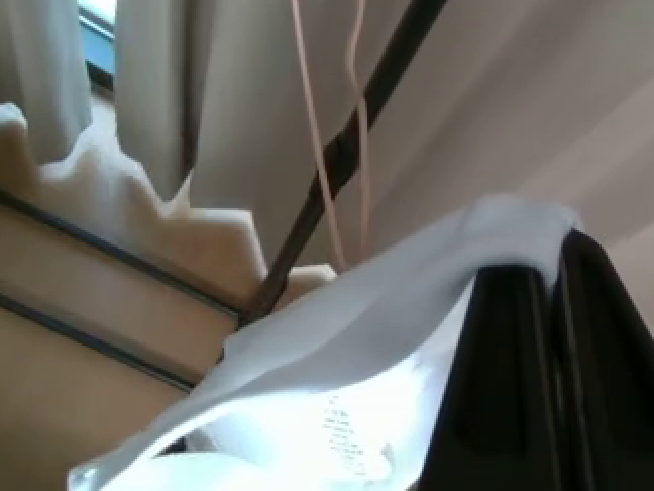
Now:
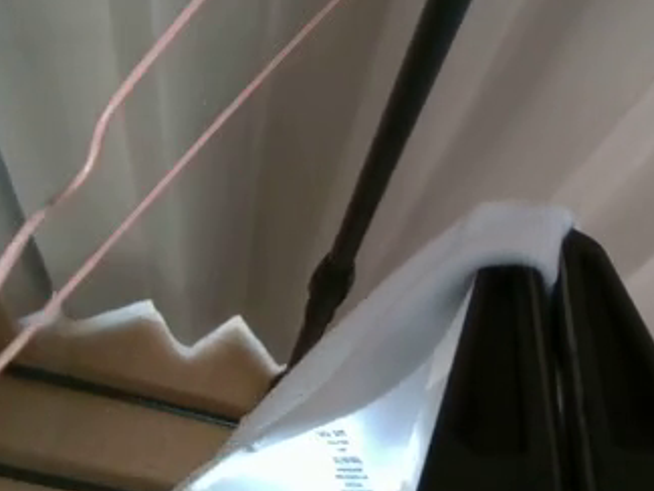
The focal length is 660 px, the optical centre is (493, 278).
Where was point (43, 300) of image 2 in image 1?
[65, 150]
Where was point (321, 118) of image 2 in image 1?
[363, 19]
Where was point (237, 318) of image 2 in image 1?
[246, 209]
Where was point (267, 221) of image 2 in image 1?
[293, 115]
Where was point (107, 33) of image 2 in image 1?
out of view
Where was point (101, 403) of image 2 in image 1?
[103, 261]
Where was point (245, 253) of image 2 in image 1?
[266, 145]
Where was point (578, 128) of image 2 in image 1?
[605, 77]
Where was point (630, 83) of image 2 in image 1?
out of view
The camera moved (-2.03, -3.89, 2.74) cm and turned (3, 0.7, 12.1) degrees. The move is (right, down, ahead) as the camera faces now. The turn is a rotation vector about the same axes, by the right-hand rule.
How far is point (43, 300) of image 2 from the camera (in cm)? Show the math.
Same point in image 1: (65, 150)
Lens distortion: small
Without the rotation = (65, 150) rotated by (-3, -0.7, -12.1) degrees = (42, 278)
Disparity in y = 278 - 300 = -22 px
Pixels from centre = 278 - 278 = 0 px
Depth = (focal length · move down - pixels from centre · move ahead) / disparity = (660 · (-3.89) - 0 · 2.74) / (-22) = (-2567.4 - 0) / (-22) = -2567.4 / (-22) = 116.7 cm
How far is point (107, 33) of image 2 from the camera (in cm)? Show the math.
Same point in image 1: out of view, so can't triangulate
Depth by eye ≈ 66.8 cm
